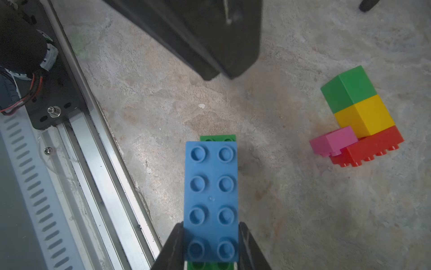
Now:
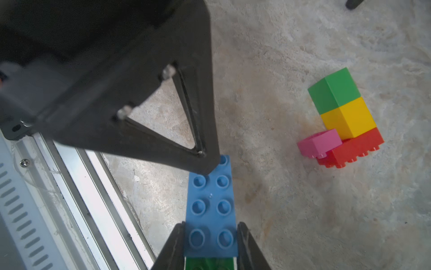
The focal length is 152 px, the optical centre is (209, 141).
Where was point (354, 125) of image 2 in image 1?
[370, 123]
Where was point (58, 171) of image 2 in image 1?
[77, 160]
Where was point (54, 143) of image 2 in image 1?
[75, 134]
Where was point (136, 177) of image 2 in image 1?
[148, 168]
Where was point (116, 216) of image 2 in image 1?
[128, 206]
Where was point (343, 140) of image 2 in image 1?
[359, 138]
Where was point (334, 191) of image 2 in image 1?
[350, 192]
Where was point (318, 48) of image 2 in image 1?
[331, 49]
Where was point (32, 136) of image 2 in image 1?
[56, 127]
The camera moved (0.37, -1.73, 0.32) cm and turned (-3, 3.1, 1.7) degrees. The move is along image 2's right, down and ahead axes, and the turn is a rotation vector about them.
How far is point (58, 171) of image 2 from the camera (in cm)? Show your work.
Match in image 1: (77, 160)
Lens distortion: small
Without the rotation = (77, 160) rotated by (3, -3.1, -1.7) degrees = (63, 157)
Disparity in y = 157 - 171 = -14 px
Pixels from centre = 157 - 141 = 16 px
Depth = (focal length * move down - pixels from centre * move ahead) / disparity = (152 * (-1.73) - 16 * 0.32) / (-14) = (-262.96 - 5.12) / (-14) = -268.08 / (-14) = 19.1 cm
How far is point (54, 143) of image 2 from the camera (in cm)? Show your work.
Match in image 1: (75, 134)
Lens distortion: small
Without the rotation = (75, 134) rotated by (3, -3.1, -1.7) degrees = (59, 130)
Disparity in y = 130 - 143 = -13 px
Pixels from centre = 130 - 141 = -11 px
Depth = (focal length * move down - pixels from centre * move ahead) / disparity = (152 * (-1.73) - (-11) * 0.32) / (-13) = (-262.96 - (-3.52)) / (-13) = -259.44 / (-13) = 20.0 cm
